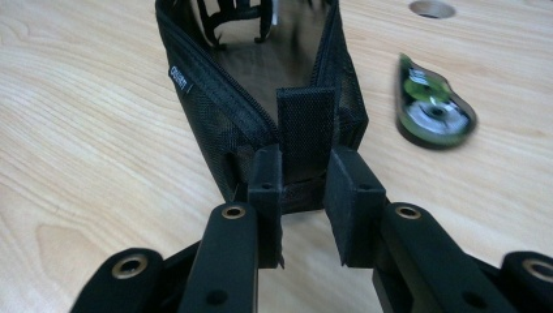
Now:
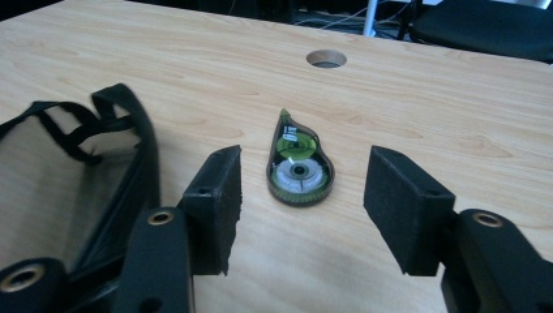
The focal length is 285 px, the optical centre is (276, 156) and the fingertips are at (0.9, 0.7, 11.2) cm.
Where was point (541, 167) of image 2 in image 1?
out of view
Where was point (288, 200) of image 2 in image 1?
[429, 140]
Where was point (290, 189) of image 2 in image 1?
[432, 129]
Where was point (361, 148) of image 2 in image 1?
[492, 99]
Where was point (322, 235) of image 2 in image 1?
[466, 179]
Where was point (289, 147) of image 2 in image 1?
[419, 89]
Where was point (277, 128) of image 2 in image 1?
[397, 71]
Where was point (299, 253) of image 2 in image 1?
[445, 194]
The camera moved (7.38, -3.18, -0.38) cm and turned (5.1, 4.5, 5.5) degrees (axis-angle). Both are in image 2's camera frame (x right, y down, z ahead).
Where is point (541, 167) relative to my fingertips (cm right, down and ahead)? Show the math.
In image 1: out of view, so can't triangulate
Depth by eye: about 21.6 cm
Right of the camera: about 20.4 cm
Down from the camera: about 0.9 cm
Offset = (right, down, depth) - fingertips = (20.4, 0.9, 21.6) - (0.9, 0.7, 11.2) = (19.5, 0.2, 10.4) cm
Would the fingertips close on that exact spot? no
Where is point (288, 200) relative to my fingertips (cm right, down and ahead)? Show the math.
In image 1: (429, 140)
Lens distortion: small
Corrected for the turn = (429, 140) rotated by (-5.1, -4.5, -5.5) degrees = (400, 153)
Disparity in x = 400 - 288 = 112 px
Pixels from centre = 400 - 276 = 124 px
Depth = (focal length * move right - pixels from centre * move ahead) / disparity = (285 * 7.38 - 124 * (-0.38)) / 112 = (2103.3 - (-47.12)) / 112 = 2150.42 / 112 = 19.2 cm
Right of the camera = (x - centre x) * depth / focal length = (288 - 276) * 19.2 / 285 = 0.8 cm
Down from the camera = (y - centre y) * depth / focal length = (200 - 156) * 19.2 / 285 = 3.0 cm
Offset = (right, down, depth) - fingertips = (0.8, 3.0, 19.2) - (0.9, 0.7, 11.2) = (-0.1, 2.3, 8.0) cm
Would the fingertips close on that exact spot? no
